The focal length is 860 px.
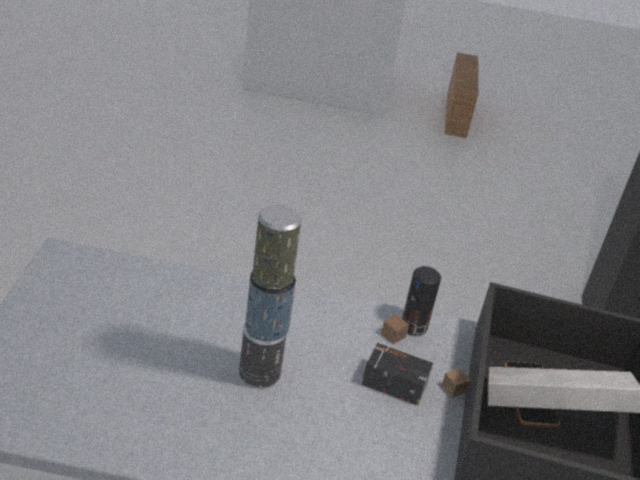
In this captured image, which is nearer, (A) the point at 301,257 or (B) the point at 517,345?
(B) the point at 517,345

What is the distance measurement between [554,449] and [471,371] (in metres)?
0.193

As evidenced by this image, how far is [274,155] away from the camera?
12.428 ft

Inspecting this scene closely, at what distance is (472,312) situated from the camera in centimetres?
309.0

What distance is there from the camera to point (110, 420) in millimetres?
1389

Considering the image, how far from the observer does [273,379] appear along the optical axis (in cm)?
148.3

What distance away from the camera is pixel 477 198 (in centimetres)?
371.7

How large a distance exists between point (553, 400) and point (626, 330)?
0.276 meters

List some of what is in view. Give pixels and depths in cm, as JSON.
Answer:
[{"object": "box", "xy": [397, 373], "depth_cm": 148.7}]

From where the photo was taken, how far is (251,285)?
4.517 ft

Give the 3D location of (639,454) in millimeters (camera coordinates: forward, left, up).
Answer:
(1428, -528, -354)

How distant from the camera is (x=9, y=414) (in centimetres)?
137.3

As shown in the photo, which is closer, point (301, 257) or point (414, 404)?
point (414, 404)

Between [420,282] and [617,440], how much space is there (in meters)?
0.434

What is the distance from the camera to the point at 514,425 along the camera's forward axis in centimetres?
149.0

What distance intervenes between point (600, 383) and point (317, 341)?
502 millimetres

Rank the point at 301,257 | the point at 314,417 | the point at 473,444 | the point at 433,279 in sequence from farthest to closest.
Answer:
1. the point at 301,257
2. the point at 433,279
3. the point at 314,417
4. the point at 473,444

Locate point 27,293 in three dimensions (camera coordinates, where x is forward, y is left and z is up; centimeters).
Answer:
(160.5, 54.3, -9.9)
